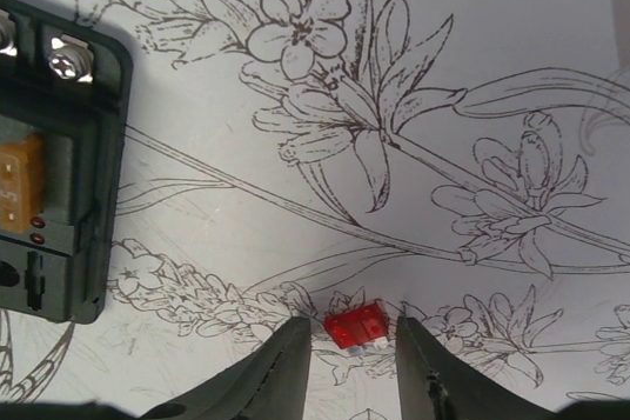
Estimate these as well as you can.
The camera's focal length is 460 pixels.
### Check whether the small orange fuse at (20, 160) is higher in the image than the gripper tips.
yes

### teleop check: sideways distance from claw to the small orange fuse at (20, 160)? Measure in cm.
5.9 to the left

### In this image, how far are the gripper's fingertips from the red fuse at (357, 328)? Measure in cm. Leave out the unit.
0.5

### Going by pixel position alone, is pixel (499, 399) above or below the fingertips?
below

